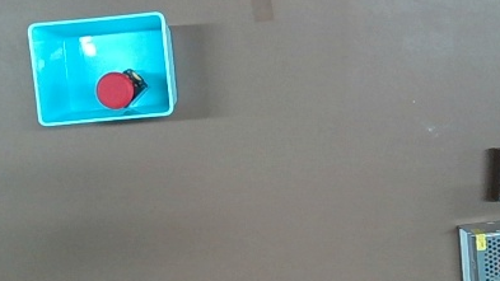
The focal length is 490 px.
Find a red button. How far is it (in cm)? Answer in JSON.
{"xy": [116, 88], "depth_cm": 51.1}
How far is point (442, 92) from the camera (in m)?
0.586
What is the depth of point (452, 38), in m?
0.581
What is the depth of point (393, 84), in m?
0.586
